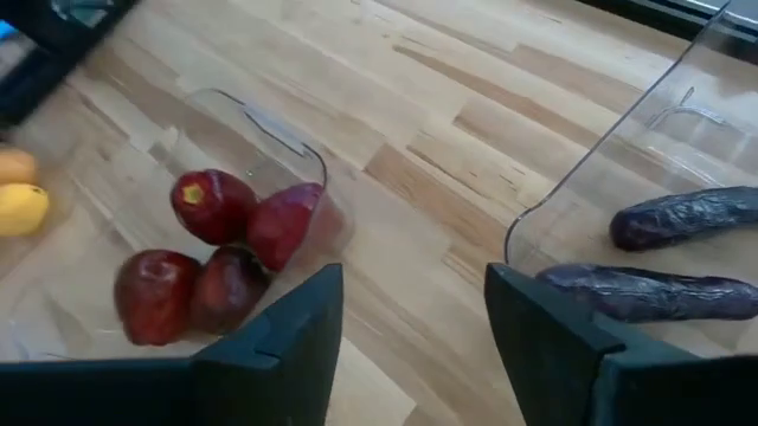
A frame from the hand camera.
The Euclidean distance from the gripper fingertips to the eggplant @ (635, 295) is 23.4 centimeters.
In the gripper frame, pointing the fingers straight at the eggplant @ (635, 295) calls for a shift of 16.5 centimeters right and 9.2 centimeters down.
